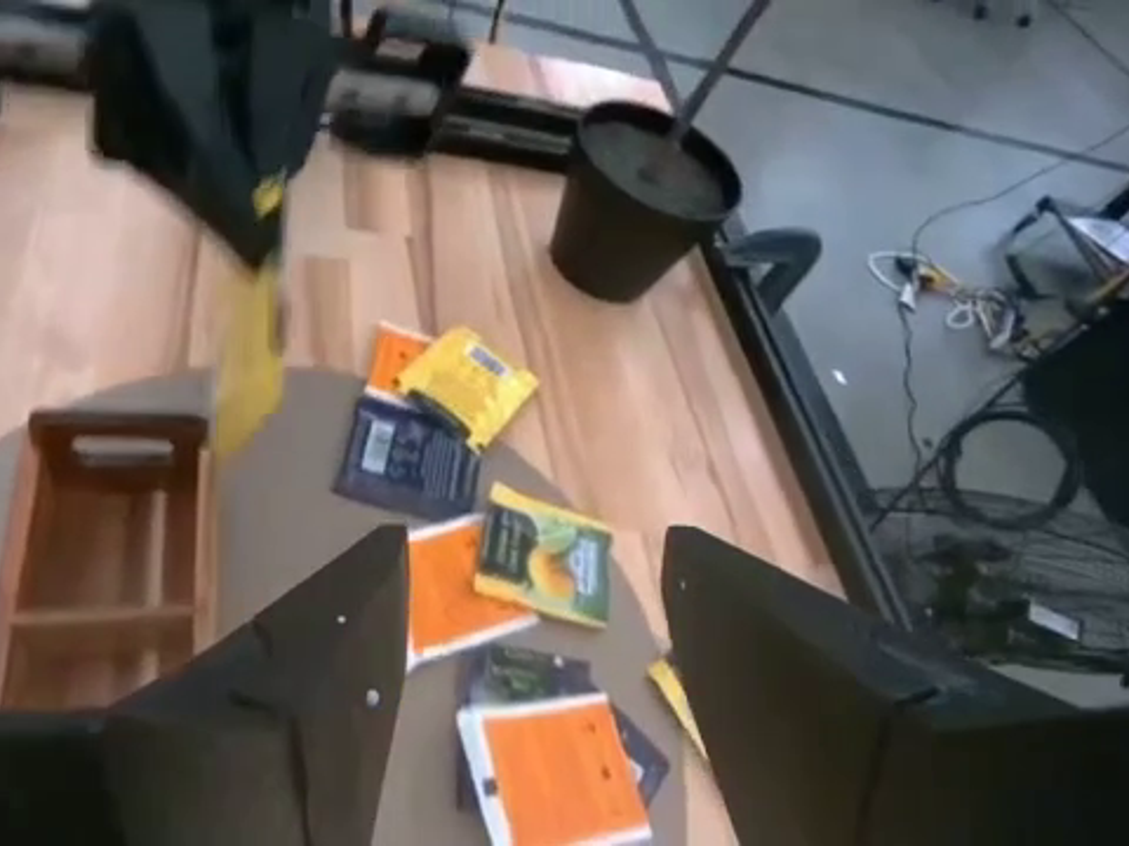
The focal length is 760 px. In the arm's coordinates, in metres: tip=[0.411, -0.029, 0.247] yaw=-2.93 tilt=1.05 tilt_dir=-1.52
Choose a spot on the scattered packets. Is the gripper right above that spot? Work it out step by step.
Scattered packets: at (504, 576)
Going straight down, the gripper lands: below the picture
Gap right in the picture ~ 0.077 m
Gap up in the picture ~ 0.128 m
Picture right, in the arm's axes = (cos(yaw), sin(yaw)) = (cos(-2.93), sin(-2.93)) = (-0.978, -0.210)
Picture up, in the arm's axes = (-sin(yaw), cos(yaw)) = (0.210, -0.978)
Move = gap right * picture right + gap up * picture up = 0.077 * (-0.978, -0.210) + 0.128 * (0.210, -0.978) = (-0.048, -0.141) m
Goal = tip + move = (0.411, -0.029) + (-0.048, -0.141) = (0.363, -0.170) m
Length of the move = sqrt((-0.048)**2 + (-0.141)**2) = 0.149 m
Lined up (within 0.02 m)? 0.149 >= 0.02, so no
